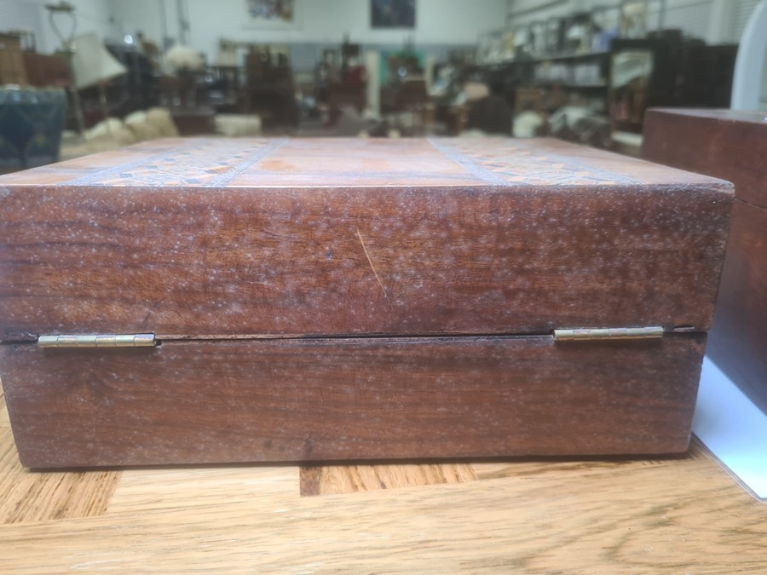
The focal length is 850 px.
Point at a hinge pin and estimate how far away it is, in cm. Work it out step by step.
Pixel: (98, 341)
Edges: (37, 342), (154, 340)
Size in pixels = √((154 - 37)² + (342 - 340)²) = 117 px
True size ≈ 5.0 cm
Depth = focal length × true size / size in pixels = 850 × 5.0 / 117 = 36.3 cm
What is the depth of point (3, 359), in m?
0.37
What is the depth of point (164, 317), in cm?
36.3
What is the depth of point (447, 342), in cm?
37.4
